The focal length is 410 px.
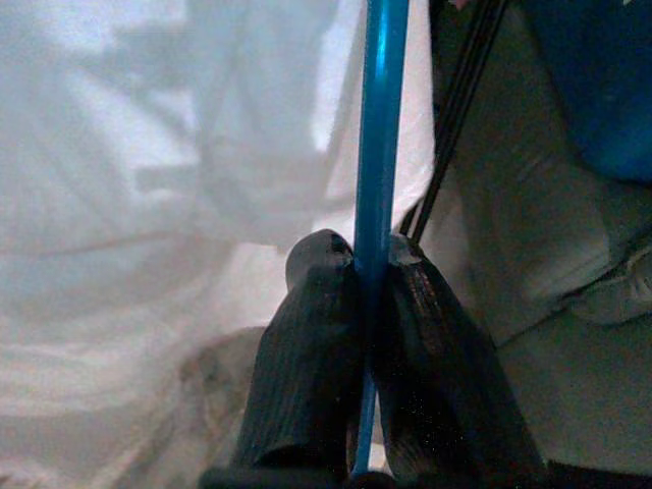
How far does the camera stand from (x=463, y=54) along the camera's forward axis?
1.894 feet

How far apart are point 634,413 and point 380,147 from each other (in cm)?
52.2

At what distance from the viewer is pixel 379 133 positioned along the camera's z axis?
0.239 feet

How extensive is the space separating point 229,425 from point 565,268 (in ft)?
1.869

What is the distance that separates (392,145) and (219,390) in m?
0.737

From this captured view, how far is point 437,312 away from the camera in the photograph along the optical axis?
0.214 feet

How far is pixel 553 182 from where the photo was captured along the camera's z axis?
50.9cm

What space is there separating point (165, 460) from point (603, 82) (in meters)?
0.795

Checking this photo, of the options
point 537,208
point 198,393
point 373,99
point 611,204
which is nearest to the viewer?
point 373,99

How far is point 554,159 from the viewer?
51.1cm

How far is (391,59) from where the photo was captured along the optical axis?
0.232ft

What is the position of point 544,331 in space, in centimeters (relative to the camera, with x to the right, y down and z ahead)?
(30.5, 12.8, 57.5)

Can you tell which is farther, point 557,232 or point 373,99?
point 557,232

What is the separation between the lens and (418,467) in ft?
0.210

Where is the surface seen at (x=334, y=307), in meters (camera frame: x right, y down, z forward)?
(0.001, 0.011, 0.066)

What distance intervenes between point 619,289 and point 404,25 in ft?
1.563

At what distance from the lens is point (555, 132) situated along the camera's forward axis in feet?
1.685

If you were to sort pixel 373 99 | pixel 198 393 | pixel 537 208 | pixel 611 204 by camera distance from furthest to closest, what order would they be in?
pixel 198 393, pixel 537 208, pixel 611 204, pixel 373 99

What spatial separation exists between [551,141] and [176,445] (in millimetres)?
720

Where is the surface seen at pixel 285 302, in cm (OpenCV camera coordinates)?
(-0.7, 1.1, 7.1)

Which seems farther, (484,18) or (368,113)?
(484,18)

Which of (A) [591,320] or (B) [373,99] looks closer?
(B) [373,99]

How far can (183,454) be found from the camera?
2.203ft
